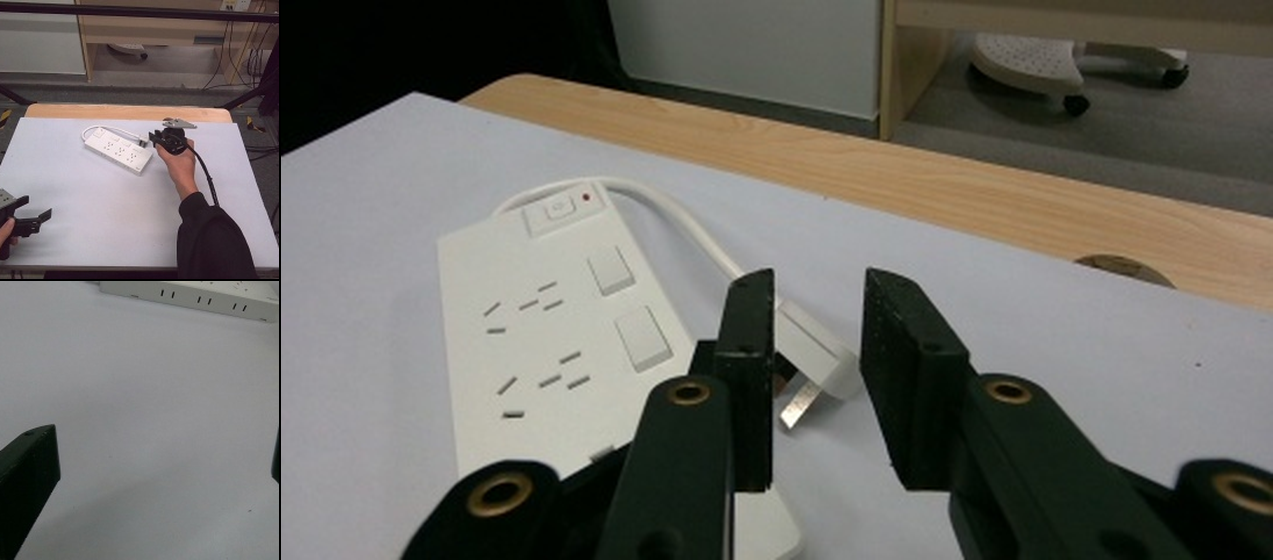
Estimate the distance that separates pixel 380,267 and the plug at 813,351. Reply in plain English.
10.1 inches or so.

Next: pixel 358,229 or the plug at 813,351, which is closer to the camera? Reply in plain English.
The plug at 813,351, it seems.

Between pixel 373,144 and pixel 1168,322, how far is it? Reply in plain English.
~20.3 inches

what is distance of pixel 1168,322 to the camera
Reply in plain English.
About 7.9 inches.

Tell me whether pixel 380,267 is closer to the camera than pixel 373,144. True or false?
true

